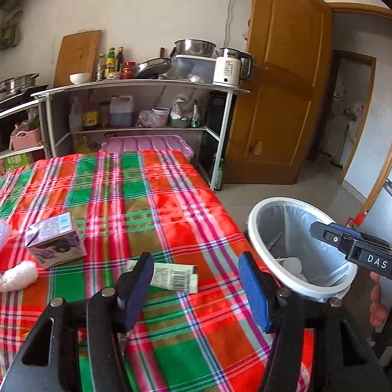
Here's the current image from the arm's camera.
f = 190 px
Depth reading at the purple carton at pixel column 55, row 240?
The range from the camera to the purple carton at pixel column 55, row 240 is 160 mm.
Depth reading at the flat barcode wrapper at pixel column 173, row 276?
The range from the camera to the flat barcode wrapper at pixel column 173, row 276 is 186 mm.
Depth reading at the plaid table at pixel column 137, row 211?
The range from the camera to the plaid table at pixel column 137, row 211 is 288 mm.
Depth reading at the bin at pixel column 258, row 241?
The range from the camera to the bin at pixel column 258, row 241 is 264 mm.
Depth reading at the spot at column 292, row 112?
The range from the camera to the spot at column 292, row 112 is 1187 mm.
